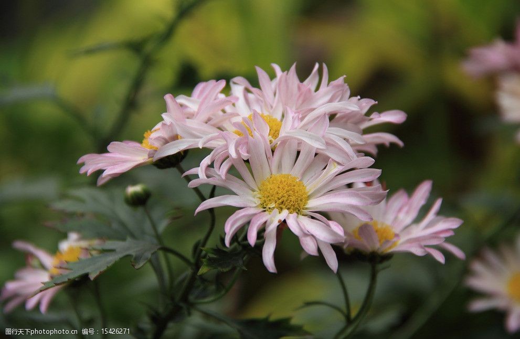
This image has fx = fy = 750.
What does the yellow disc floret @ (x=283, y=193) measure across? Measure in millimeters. Just about 16 millimeters.
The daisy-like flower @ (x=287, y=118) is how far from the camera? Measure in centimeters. Looks like 23.1 centimeters.
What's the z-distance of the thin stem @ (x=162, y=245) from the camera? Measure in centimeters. It's roughly 24.5 centimeters from the lens.
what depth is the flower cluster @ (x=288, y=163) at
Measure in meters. That's 0.237 meters.
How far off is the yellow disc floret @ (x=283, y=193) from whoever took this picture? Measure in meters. It's 0.233 meters away.
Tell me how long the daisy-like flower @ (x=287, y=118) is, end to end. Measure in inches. Around 2.9 inches long.
